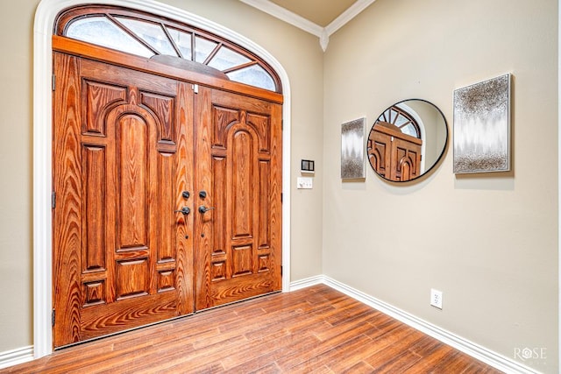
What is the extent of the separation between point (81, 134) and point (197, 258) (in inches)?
51.2

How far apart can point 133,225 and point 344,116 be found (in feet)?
7.45

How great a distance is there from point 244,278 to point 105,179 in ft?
4.88

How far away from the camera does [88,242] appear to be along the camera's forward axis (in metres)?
1.82

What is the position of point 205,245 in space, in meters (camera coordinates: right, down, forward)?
(-0.68, 0.53, 2.27)

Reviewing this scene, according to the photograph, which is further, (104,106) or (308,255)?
(308,255)

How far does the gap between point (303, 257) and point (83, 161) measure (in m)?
2.22

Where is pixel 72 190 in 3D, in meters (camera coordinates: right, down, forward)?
(-1.47, 0.02, 1.76)

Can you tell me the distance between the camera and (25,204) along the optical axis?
163 centimetres

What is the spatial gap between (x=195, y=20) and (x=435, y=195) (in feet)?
8.17

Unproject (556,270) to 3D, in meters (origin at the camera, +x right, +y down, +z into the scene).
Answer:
(1.53, 0.46, 1.39)

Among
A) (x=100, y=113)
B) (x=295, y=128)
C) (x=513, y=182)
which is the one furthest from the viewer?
(x=295, y=128)

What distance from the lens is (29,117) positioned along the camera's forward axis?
1.63 meters

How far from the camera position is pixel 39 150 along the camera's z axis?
1637mm

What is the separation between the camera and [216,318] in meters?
2.16

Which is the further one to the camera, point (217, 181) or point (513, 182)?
point (217, 181)

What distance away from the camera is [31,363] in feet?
5.22

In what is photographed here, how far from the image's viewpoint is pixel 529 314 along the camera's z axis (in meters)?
1.48

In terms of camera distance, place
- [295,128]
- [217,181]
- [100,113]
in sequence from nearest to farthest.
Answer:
[100,113], [217,181], [295,128]

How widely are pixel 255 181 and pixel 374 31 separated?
73.6 inches

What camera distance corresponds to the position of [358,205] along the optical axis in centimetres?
257

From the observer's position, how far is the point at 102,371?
5.01 ft
